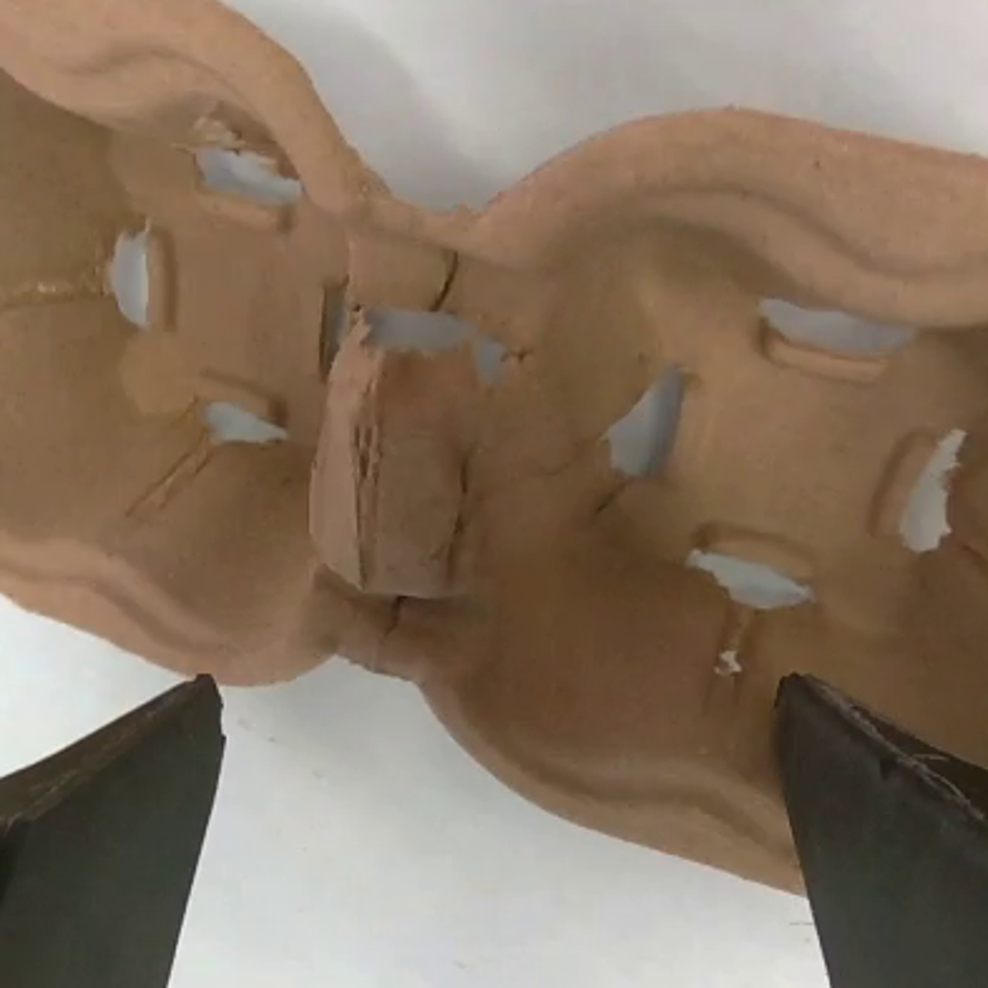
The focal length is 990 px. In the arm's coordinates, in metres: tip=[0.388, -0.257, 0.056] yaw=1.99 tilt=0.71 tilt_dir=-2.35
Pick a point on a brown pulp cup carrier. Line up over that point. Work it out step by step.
Brown pulp cup carrier: pixel (433, 524)
Going straight down, the gripper lands at: (494, 697)
Gap right in the picture ≈ -0.007 m
Gap up in the picture ≈ 0.027 m
Picture right, in the arm's axes = (cos(yaw), sin(yaw)) = (cos(1.99), sin(1.99)) = (-0.407, 0.913)
Picture up, in the arm's axes = (-sin(yaw), cos(yaw)) = (-0.913, -0.407)
Move = gap right · picture right + gap up · picture up = -0.007 · (-0.407, 0.913) + 0.027 · (-0.913, -0.407) = (-0.022, -0.017) m
New position = tip + move = (0.388, -0.257) + (-0.022, -0.017) = (0.366, -0.274) m
Distance to move = √((-0.022)² + (-0.017)²) = 0.028 m
Lined up before moving (within 0.02 m)? 0.028 ≥ 0.02, so no
